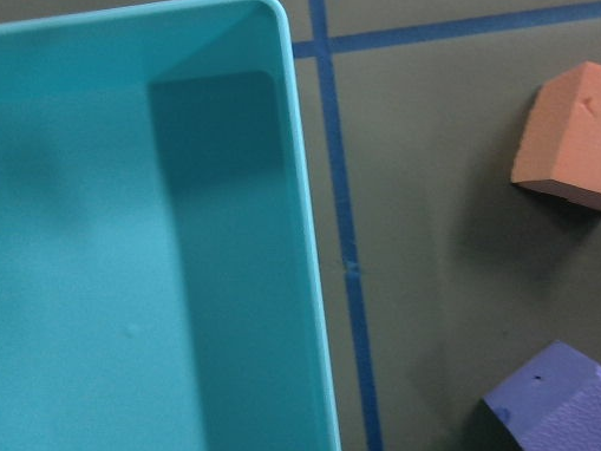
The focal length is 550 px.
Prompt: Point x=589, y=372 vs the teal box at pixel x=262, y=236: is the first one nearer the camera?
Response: Yes

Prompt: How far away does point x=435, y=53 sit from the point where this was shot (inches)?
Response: 13.2in

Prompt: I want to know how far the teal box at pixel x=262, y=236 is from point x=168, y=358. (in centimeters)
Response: 9.8cm

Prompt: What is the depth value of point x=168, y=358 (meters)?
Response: 0.346m

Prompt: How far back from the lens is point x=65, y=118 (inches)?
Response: 13.3in

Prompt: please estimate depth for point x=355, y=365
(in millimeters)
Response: 346mm

